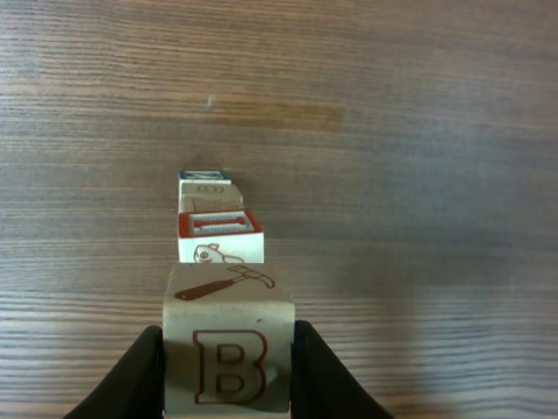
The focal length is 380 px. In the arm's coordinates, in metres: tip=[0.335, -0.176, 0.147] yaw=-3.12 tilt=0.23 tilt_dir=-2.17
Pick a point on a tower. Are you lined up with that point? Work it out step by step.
Tower: pixel (220, 236)
Spot straight below the gripper: (223, 344)
Offset right in the image ≈ 0.003 m
Offset up in the image ≈ 0.015 m
Image right, in the arm's axes = (cos(yaw), sin(yaw)) = (cos(-3.12), sin(-3.12)) = (-1.000, -0.022)
Image up, in the arm's axes = (-sin(yaw), cos(yaw)) = (0.022, -1.000)
Move = offset right × image right + offset up × image up = 0.003 × (-1.000, -0.022) + 0.015 × (0.022, -1.000) = (-0.003, -0.015) m
Goal = tip + move = (0.335, -0.176) + (-0.003, -0.015) = (0.332, -0.191) m
Length of the move = √((-0.003)² + (-0.015)²) = 0.015 m
Lined up (within 0.02 m)? 0.015 < 0.02, so yes
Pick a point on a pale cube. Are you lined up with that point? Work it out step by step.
Pale cube: pixel (229, 309)
Spot straight below the gripper: (223, 344)
Offset right in the image ≈ 0.000 m
Offset up in the image ≈ 0.013 m
Image right, in the arm's axes = (cos(yaw), sin(yaw)) = (cos(-3.12), sin(-3.12)) = (-1.000, -0.022)
Image up, in the arm's axes = (-sin(yaw), cos(yaw)) = (0.022, -1.000)
Move = offset right × image right + offset up × image up = 0.000 × (-1.000, -0.022) + 0.013 × (0.022, -1.000) = (0.000, -0.013) m
Goal = tip + move = (0.335, -0.176) + (0.000, -0.013) = (0.335, -0.189) m
Length of the move = √(0.000² + (-0.013)²) = 0.013 m
Lined up (within 0.02 m)? 0.013 < 0.02, so yes
